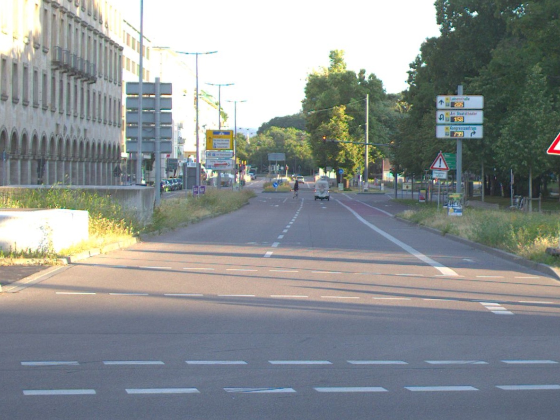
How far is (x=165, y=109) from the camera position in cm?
6409

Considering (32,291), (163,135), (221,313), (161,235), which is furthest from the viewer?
(163,135)

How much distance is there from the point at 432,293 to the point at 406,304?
170cm

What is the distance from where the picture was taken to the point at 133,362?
14531 mm

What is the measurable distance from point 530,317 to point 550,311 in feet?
3.49

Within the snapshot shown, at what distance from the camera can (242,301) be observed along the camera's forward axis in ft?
71.3

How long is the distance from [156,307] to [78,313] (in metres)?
1.41

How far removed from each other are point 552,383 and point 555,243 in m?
22.9

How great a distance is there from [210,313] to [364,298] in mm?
3707

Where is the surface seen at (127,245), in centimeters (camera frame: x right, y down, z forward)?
(-320, 74, 3411)

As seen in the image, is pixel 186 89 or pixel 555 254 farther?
pixel 186 89

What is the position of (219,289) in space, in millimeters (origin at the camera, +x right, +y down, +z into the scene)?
(-868, 1133, 23282)

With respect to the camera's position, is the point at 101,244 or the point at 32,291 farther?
the point at 101,244

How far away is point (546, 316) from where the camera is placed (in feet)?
69.0

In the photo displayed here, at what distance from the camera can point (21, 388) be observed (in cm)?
1250

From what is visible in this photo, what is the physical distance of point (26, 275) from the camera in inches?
981

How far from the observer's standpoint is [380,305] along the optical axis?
21.6 metres

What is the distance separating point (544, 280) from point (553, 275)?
59.8 inches

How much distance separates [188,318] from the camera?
19170 millimetres

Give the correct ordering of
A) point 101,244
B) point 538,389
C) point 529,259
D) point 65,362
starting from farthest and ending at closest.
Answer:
point 529,259, point 101,244, point 65,362, point 538,389

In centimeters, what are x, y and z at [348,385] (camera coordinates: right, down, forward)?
(54, 139, 1295)

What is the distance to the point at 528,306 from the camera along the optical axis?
74.1 feet
